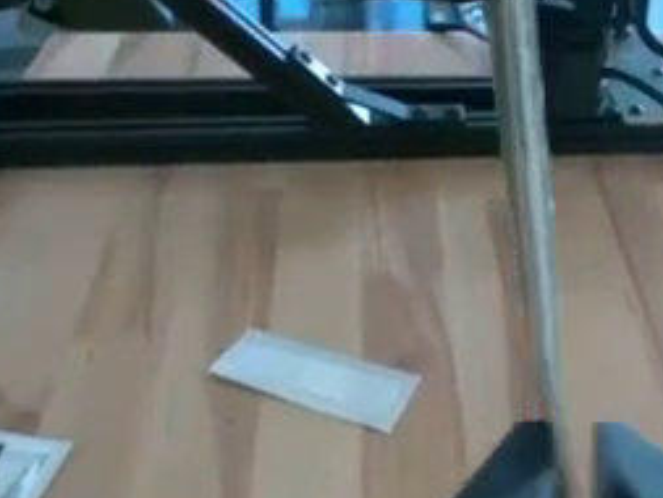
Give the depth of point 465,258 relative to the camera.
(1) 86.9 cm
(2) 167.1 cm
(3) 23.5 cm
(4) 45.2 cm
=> (4)
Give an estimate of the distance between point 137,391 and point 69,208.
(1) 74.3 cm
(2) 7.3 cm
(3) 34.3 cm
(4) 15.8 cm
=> (4)
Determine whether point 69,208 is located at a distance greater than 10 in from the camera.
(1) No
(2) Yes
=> (2)
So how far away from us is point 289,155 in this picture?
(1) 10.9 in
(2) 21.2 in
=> (2)
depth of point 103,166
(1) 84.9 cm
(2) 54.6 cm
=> (2)
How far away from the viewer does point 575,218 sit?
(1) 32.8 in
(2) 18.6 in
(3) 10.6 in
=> (2)
